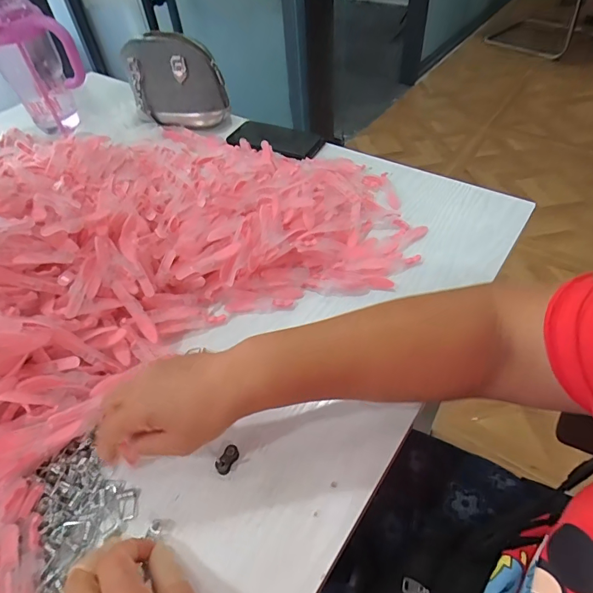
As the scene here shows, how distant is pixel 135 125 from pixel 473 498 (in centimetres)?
81.7

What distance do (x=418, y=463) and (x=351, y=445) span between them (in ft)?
0.611

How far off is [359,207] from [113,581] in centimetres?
46.8

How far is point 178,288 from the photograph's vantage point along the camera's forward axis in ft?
1.547

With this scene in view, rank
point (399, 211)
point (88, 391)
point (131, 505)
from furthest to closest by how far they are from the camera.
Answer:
point (399, 211) > point (88, 391) > point (131, 505)

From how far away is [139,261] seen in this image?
0.457m

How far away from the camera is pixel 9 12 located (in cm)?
65.7

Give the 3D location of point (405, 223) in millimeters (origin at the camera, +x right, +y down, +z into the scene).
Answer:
(145, -97, 551)

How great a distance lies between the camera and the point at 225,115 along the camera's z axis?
2.546 feet

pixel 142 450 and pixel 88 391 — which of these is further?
pixel 88 391

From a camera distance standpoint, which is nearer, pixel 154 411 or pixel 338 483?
pixel 154 411

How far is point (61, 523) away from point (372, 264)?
1.284 feet

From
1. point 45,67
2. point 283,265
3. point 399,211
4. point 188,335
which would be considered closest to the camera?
point 188,335

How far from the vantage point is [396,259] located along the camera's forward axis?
0.506 meters

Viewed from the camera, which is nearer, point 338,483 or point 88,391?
point 338,483

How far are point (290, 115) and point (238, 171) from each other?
186.1 centimetres

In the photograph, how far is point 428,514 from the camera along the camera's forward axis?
1.503 feet

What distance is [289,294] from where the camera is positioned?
1.572 feet

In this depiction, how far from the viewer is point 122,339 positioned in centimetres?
41.6

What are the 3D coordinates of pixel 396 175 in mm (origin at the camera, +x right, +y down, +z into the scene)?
(157, -190, 650)

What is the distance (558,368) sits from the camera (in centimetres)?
25.6

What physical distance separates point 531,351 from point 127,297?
371 millimetres

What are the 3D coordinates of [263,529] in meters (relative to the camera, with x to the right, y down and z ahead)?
(-0.026, 0.184, 0.327)
